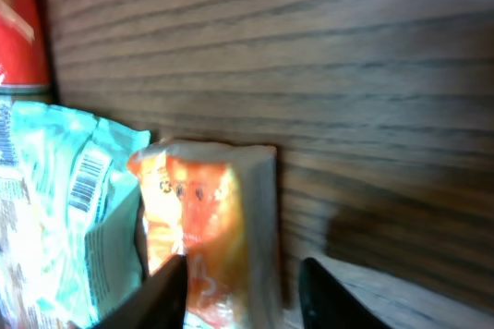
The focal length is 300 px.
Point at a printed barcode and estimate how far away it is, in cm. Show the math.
Pixel: (92, 166)
Edge pixels: (77, 208), (95, 156)
Size in pixels = sqrt((95 - 77)**2 + (208 - 156)**2) = 55 px
Real size ~ 2.4 cm
Depth = focal length * real size / size in pixels = 300 * 2.4 / 55 = 13.1 cm
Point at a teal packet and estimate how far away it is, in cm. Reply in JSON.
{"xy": [76, 147], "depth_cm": 13.3}
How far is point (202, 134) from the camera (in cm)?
11.7
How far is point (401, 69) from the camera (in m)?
0.076
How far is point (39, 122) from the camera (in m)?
0.146
